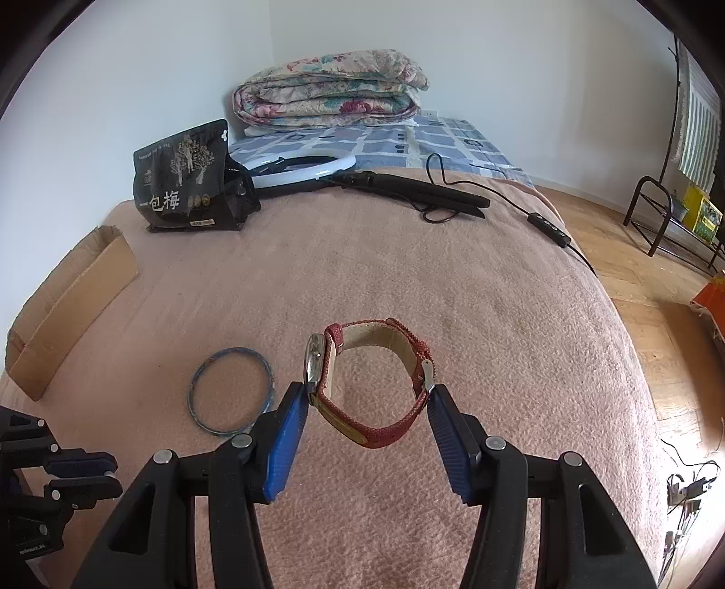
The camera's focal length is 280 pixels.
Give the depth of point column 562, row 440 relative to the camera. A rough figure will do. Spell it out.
Fourteen centimetres
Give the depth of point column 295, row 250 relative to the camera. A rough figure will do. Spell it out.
Twenty-nine centimetres
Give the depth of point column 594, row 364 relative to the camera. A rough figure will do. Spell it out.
Seventeen centimetres
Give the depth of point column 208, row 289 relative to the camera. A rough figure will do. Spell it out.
Twenty-five centimetres
